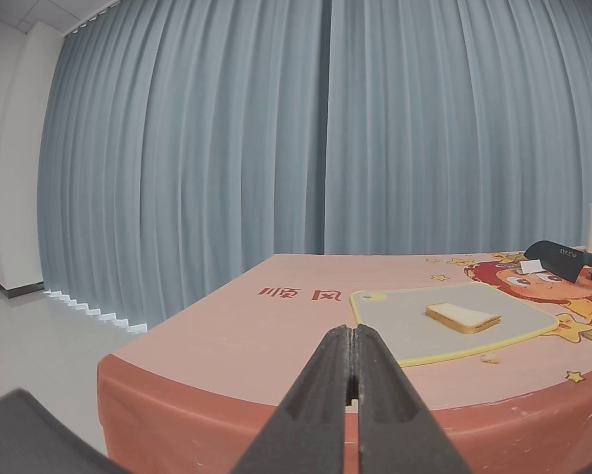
Need depth of the grey cutting board @ (400, 316) from the camera.
A. 29.8cm B. 56.6cm
Answer:
A.
Find the distance between pixel (463, 169) and the camera.
A. 196.6cm B. 51.0cm C. 100.1cm
Answer:
C.
Which is closer to the camera if you compare pixel (565, 154) and pixel (251, 415)?
A. pixel (565, 154) B. pixel (251, 415)
Answer:
B.
Taking 300cm as the threshold, is pixel (258, 234) beyond it from the camera?
A. Yes B. No
Answer:
B.
Let me check the distance from pixel (457, 152) to the grey cutting board @ (400, 316).
A. 234.5cm B. 110.4cm
Answer:
B.
Estimate the distance from the camera to pixel (522, 247).
A. 45.2cm B. 66.3cm C. 97.3cm D. 142.7cm
Answer:
C.
